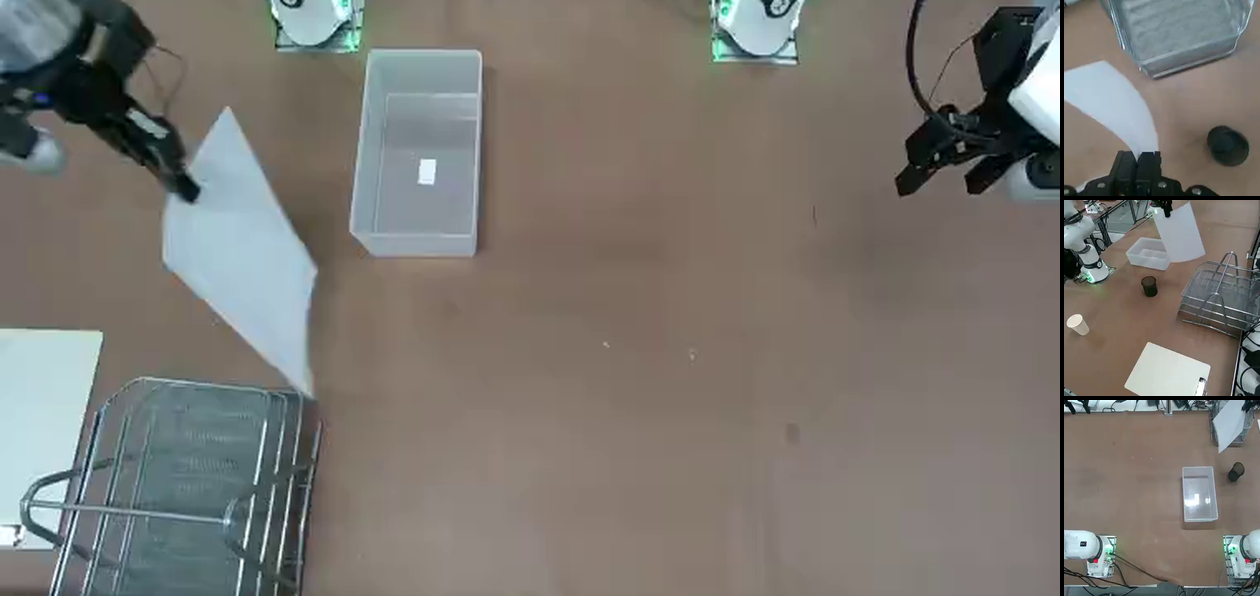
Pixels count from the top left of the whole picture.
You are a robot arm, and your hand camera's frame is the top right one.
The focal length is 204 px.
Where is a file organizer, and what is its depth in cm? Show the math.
Position in the image: (1176, 18)
Opposite edges: (1114, 24), (1247, 24)
Apparent size = 1247 - 1114 = 133 px
Physical size ≈ 27.4 cm
Distance from the camera = focal length * physical size / apparent size = 204 * 27.4 / 133 = 42.0 cm
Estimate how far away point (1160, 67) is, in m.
0.511
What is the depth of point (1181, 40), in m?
0.443
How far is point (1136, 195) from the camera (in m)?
0.116
